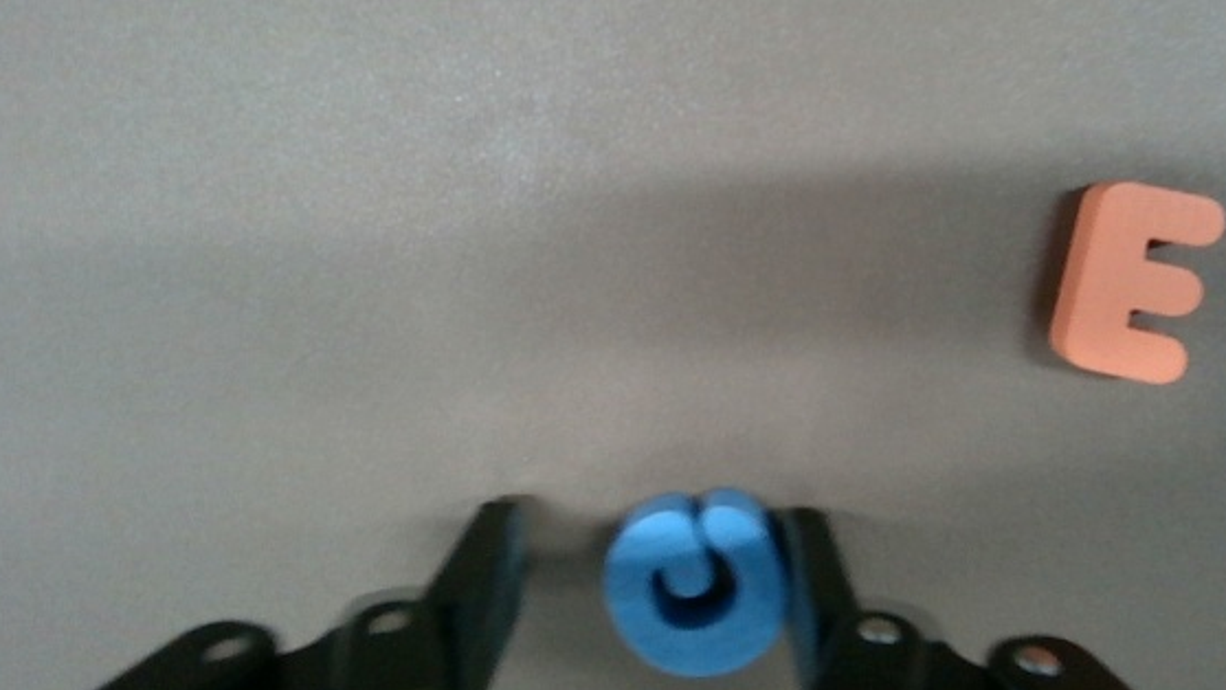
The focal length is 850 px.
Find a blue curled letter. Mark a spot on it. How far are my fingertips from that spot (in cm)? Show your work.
Where the fingertips would meet: pixel (650, 575), depth ≈ 16.4 cm
Blue curled letter: pixel (693, 572), depth ≈ 14.8 cm
Ahead = object depth - fingertip depth = 14.8 - 16.4 = -1.6 cm
Right of the fingertips ≈ 0.9 cm
Down from the fingertips ≈ -0.7 cm
Straight-line distance = sqrt(ahead^2 + right^2 + down^2) = sqrt((-1.6)^2 + 0.9^2 + (-0.7)^2) = 2.0 cm
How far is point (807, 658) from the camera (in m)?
0.133
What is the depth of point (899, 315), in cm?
14.9
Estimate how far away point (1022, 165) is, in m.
0.145
